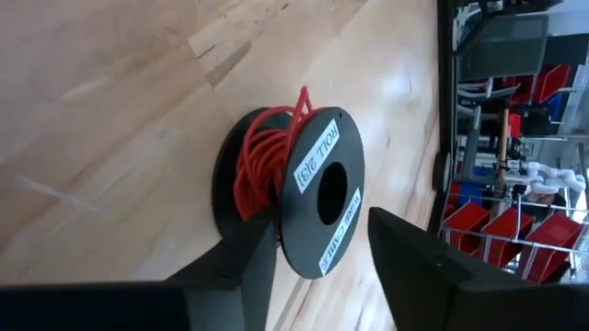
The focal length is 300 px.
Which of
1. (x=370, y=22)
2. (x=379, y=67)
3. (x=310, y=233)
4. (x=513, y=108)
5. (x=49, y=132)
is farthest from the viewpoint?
(x=513, y=108)

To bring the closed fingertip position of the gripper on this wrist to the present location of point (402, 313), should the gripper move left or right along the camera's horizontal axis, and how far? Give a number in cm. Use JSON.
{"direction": "right", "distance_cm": 1.8}

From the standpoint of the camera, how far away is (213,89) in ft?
0.35

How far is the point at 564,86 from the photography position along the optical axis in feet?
12.84

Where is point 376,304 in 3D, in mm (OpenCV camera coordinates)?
(86, 146, 315)

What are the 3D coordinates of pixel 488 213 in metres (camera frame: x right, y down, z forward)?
(1.850, 0.447, 2.850)

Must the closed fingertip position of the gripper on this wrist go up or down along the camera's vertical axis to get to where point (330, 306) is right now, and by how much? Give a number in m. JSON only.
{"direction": "down", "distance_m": 0.083}

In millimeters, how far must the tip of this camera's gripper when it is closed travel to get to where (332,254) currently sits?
21

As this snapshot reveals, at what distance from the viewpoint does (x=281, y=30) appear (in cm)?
13.3

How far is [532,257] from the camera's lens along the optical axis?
2.59 m

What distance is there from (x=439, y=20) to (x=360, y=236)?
1.195 feet

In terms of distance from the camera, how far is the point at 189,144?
9.9 centimetres

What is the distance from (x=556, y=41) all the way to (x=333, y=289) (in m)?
4.73

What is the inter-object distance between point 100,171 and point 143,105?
0.071 feet

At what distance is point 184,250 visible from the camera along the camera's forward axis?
10.3 centimetres

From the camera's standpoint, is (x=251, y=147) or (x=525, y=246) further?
(x=525, y=246)

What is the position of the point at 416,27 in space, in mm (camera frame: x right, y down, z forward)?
(135, -158, 334)

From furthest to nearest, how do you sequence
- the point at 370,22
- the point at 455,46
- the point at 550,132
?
the point at 550,132, the point at 455,46, the point at 370,22

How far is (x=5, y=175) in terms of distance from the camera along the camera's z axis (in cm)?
6.2

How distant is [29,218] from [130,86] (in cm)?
3.9

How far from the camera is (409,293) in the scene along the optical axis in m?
0.07

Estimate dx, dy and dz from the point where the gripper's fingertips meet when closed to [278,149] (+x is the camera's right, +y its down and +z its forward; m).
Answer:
(-0.017, -0.025, 0.005)

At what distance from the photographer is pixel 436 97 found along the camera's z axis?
0.50m

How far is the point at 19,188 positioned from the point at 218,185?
56mm

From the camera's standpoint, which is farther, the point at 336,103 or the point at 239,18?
the point at 336,103

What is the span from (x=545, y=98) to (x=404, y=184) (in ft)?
16.08

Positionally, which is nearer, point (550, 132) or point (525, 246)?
point (525, 246)
